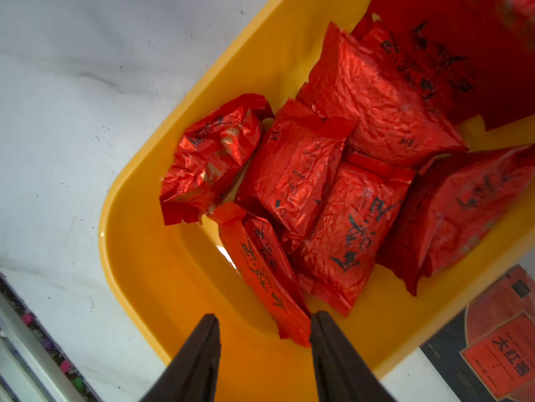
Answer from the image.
If you slide a sheet of paper up over the printed photo from its bottom edge, which of the red-orange emblem located at (515, 347) or the slim red foil sachet located at (266, 275) gets hidden first? the red-orange emblem
From the camera's perspective, should a hand pushing the red-orange emblem located at (515, 347) sideways toward the gripper start on its left or right side? right
If a robot asked for the item further right, in the camera's view, chose wrongly, which did it take, the slim red foil sachet located at (266, 275) or the red-orange emblem located at (515, 347)? the slim red foil sachet
If this photo were printed and then turned round through a full circle, which side would the shallow yellow plastic storage box located at (127, 209) be on, left or right? left
